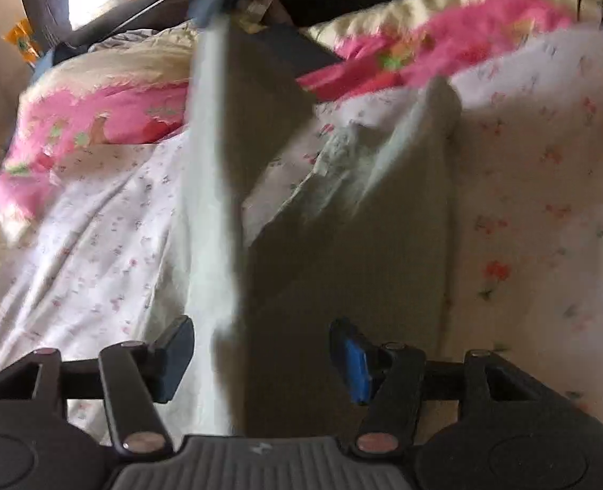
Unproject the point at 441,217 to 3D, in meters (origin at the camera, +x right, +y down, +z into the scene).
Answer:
(0.068, -0.013, 0.184)

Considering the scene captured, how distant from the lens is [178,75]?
21.81 inches

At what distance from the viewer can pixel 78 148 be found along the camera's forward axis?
21.42 inches

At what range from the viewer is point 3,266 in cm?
47.0

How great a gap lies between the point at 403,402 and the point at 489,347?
0.09m

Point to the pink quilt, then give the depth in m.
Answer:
(108,119), 0.537 m

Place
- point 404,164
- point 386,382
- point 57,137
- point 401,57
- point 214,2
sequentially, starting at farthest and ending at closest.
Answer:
1. point 57,137
2. point 401,57
3. point 404,164
4. point 214,2
5. point 386,382

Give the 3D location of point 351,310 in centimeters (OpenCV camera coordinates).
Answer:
(2.2, 2.8, 16.6)

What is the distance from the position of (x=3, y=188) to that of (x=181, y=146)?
0.52 metres

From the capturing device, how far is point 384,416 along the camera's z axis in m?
0.07

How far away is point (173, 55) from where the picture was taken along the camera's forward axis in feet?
1.89

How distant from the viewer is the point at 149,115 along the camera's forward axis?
1.663 ft

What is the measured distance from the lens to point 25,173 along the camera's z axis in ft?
2.00

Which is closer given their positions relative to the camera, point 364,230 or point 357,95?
point 364,230

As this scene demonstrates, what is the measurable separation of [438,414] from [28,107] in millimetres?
959

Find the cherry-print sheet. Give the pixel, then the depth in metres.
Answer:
(549, 194), 0.178 metres

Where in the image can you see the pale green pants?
[342,247]

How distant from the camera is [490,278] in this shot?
16.3cm

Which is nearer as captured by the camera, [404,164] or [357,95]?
[404,164]

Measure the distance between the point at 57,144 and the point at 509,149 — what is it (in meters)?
0.67
